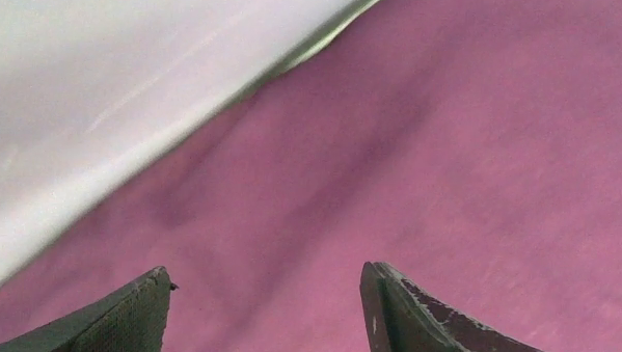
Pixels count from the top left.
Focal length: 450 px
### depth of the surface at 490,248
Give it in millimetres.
260 millimetres

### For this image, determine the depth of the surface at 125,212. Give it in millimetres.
235 millimetres

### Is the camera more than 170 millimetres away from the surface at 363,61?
yep

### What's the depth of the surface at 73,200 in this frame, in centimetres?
21.6 centimetres

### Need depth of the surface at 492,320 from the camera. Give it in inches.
10.5 inches

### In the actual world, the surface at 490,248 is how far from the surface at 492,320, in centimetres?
4.5 centimetres

